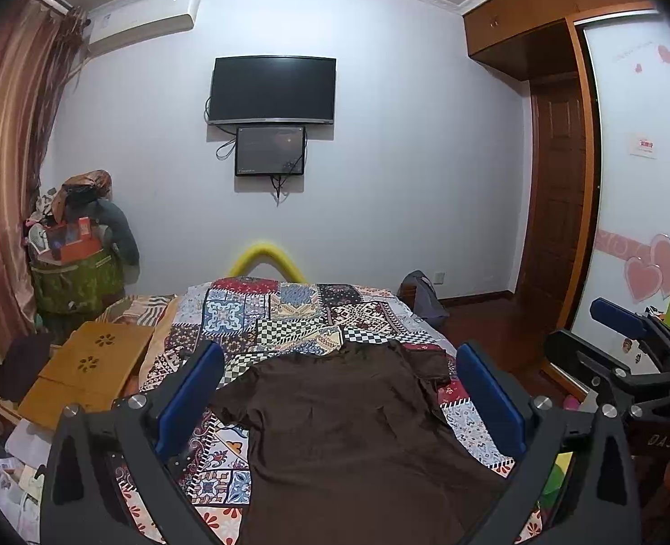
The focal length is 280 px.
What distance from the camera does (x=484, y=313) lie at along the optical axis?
200.5cm

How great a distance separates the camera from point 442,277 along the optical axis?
202.6 cm

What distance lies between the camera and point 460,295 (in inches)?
84.04

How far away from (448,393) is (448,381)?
24 millimetres

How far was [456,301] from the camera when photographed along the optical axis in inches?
83.29

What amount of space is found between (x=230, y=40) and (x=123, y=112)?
82.1 cm

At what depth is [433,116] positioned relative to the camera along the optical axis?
1599 mm

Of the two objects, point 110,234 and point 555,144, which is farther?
point 555,144

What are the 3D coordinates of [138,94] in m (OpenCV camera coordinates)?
(-1.252, -1.104, 1.147)

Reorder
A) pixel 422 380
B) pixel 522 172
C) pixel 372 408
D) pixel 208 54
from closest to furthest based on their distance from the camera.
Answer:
pixel 372 408
pixel 422 380
pixel 208 54
pixel 522 172

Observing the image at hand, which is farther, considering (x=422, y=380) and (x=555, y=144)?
(x=555, y=144)

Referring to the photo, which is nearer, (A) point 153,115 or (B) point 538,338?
(A) point 153,115

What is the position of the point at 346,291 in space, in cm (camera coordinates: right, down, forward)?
(4.2, 6.7, 100.6)

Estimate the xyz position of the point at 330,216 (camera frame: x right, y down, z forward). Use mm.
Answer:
(-25, -342, 1689)

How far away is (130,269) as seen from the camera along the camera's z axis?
1.489m

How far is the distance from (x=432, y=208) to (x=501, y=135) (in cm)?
93.3

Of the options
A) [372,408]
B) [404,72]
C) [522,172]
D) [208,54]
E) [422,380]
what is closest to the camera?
[372,408]

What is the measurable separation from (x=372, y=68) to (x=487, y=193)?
4.152ft

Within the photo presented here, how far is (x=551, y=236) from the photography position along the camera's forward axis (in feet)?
5.562

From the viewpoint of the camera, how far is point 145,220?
1.425 meters

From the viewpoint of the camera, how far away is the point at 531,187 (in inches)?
73.11

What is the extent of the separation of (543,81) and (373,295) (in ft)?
7.640

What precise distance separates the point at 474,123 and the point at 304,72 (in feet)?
4.196
